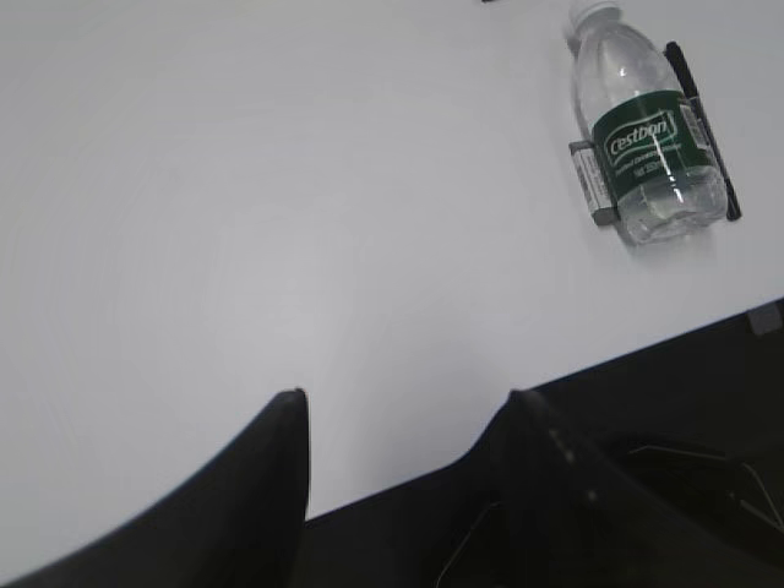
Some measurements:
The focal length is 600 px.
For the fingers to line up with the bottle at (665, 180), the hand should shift 15.3 centimetres to the right.
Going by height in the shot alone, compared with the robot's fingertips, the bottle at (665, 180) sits higher.
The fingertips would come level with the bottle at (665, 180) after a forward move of 24.6 centimetres.
